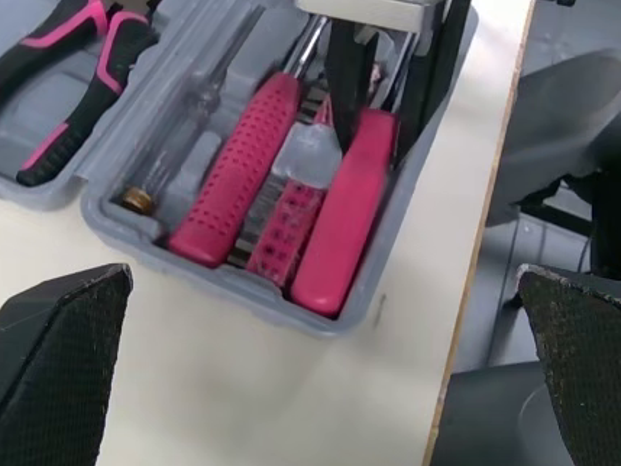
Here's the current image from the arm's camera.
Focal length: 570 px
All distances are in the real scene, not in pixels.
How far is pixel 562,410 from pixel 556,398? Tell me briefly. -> That's roughly 0.2 cm.
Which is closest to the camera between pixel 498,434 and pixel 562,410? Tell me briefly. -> Closer: pixel 562,410
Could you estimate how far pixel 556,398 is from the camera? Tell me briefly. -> Somewhere near 9.2 cm.
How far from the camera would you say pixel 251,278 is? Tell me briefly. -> 21.5 cm, roughly.
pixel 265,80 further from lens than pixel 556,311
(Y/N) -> Y
